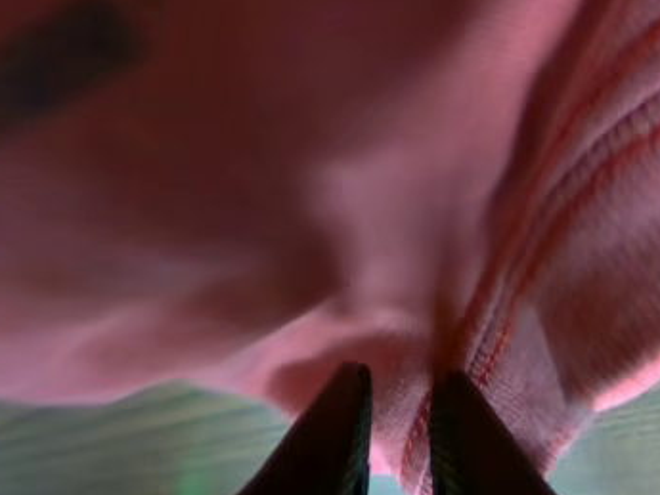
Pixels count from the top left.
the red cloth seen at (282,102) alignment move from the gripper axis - 2.2 centimetres left and 3.3 centimetres up
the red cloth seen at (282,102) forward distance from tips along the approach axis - 3.9 centimetres
